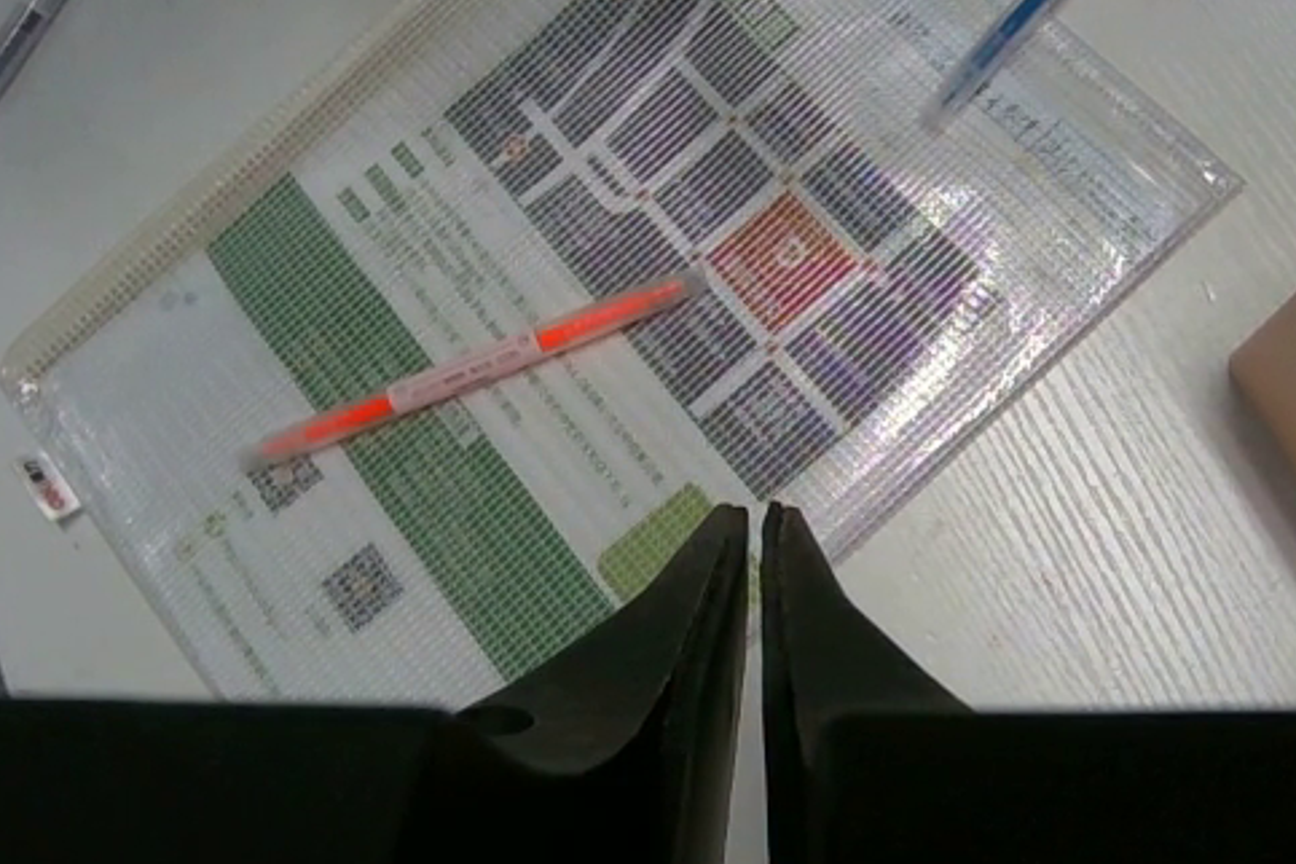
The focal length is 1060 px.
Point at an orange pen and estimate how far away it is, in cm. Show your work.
Pixel: (465, 382)
Edge pixels: (245, 461), (704, 280)
Apparent size = sqrt((704 - 245)^2 + (461 - 280)^2) = 493 px
Physical size: about 15.5 cm
Depth = focal length * physical size / apparent size = 1060 * 15.5 / 493 = 33.3 cm
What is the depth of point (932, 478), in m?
0.300
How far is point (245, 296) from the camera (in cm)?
33.8
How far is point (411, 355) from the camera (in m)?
0.327
